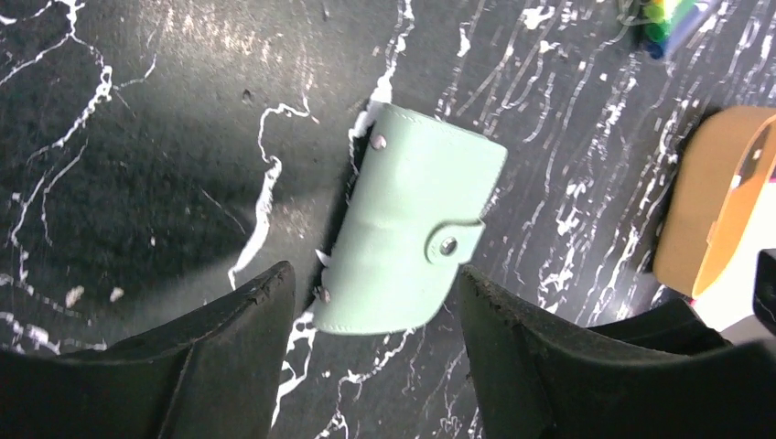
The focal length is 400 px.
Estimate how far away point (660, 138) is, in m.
0.320
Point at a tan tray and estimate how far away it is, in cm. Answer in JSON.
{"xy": [728, 162], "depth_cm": 32.2}
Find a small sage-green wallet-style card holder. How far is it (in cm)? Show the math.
Location: (413, 226)
Edge pixels: (374, 332), (447, 125)
Size in pixels = √((447 − 374)² + (332 − 125)²) = 219 px
True size ≈ 10.2 cm
Depth = focal length × true size / size in pixels = 400 × 10.2 / 219 = 18.6 cm
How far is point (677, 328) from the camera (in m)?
0.208
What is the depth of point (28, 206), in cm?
11.5
